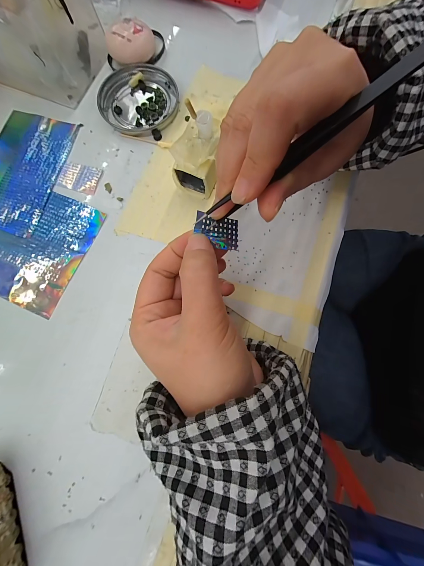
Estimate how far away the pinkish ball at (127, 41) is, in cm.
24.4
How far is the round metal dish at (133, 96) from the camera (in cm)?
24.3
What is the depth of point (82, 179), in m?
0.228
